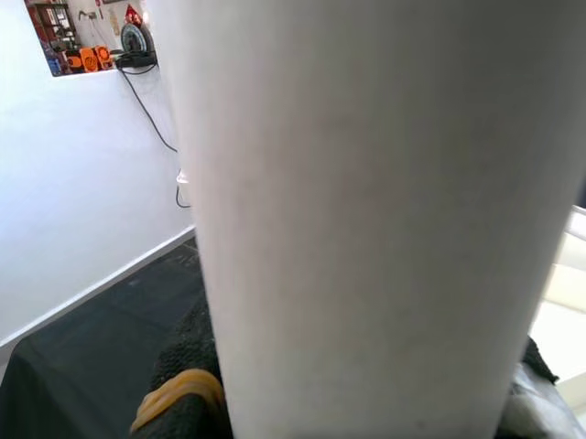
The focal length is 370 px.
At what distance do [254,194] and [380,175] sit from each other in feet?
0.06

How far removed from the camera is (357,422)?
0.06 metres

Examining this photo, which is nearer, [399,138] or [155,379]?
[399,138]

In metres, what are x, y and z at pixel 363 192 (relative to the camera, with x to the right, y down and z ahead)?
(0.009, -0.003, 0.048)

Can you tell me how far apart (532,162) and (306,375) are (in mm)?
46

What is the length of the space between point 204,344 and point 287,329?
22 millimetres

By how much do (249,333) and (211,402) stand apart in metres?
0.02

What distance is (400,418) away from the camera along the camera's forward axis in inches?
2.45

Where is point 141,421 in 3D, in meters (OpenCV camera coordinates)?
(-0.025, 0.035, 0.061)

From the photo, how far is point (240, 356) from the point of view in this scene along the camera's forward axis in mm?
64

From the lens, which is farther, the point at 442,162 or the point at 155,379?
the point at 155,379

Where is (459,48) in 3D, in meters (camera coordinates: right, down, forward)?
(0.019, -0.020, 0.042)

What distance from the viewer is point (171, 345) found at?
0.07 meters

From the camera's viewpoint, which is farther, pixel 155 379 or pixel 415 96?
pixel 155 379

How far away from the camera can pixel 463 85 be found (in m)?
0.04

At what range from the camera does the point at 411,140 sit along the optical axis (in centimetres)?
4.5

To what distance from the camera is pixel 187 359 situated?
0.07 meters

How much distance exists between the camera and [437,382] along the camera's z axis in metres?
0.06

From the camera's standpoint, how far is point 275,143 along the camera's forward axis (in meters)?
0.05

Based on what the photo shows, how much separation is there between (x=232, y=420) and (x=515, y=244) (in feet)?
0.19
